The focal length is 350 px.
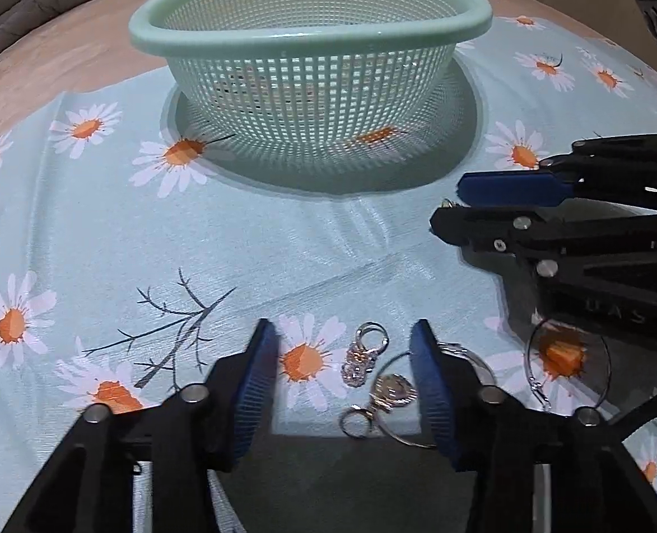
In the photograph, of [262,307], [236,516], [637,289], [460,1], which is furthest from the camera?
[460,1]

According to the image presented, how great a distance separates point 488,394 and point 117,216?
0.170m

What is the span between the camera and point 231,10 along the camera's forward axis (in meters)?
0.205

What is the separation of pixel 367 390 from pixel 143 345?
0.084m

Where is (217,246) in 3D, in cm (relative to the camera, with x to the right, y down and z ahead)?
(-4.7, -0.8, 14.1)

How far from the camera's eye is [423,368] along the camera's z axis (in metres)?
0.103

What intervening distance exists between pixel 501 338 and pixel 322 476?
81 mm

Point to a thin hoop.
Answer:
(569, 366)

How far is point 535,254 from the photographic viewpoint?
0.096m

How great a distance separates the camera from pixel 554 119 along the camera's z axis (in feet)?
0.641

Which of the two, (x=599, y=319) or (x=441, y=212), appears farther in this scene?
(x=441, y=212)

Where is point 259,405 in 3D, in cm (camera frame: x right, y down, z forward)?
(-2.1, 4.1, 9.6)

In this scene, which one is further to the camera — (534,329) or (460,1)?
(460,1)

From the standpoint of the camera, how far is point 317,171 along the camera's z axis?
164mm

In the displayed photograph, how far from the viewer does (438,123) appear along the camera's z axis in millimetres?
186

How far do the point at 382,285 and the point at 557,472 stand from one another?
0.093 metres

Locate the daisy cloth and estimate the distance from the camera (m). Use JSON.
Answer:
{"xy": [320, 249], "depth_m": 0.142}

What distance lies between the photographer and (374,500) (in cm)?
9.1

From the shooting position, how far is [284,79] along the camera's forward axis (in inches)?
4.57
